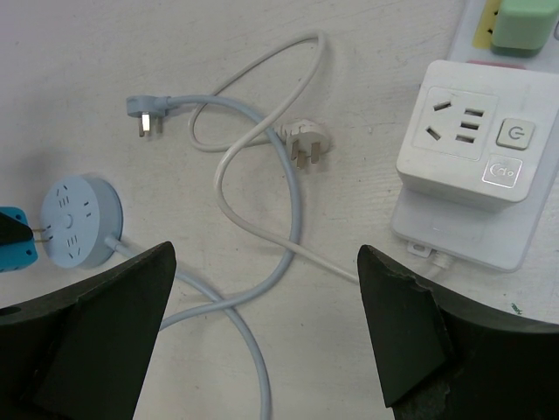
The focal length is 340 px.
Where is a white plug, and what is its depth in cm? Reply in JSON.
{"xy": [306, 144], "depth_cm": 26.9}
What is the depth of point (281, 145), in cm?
28.7
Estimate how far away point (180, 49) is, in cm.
35.3
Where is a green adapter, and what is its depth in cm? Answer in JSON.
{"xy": [522, 22], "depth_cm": 17.1}
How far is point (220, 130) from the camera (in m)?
0.325
